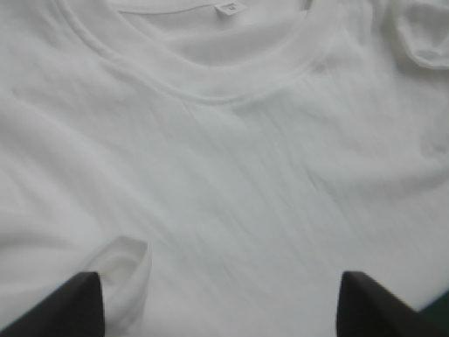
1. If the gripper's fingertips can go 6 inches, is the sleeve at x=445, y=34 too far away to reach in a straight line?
Yep
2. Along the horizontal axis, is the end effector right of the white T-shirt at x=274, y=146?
Nope
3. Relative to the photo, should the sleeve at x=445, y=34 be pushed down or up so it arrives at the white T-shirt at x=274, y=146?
down
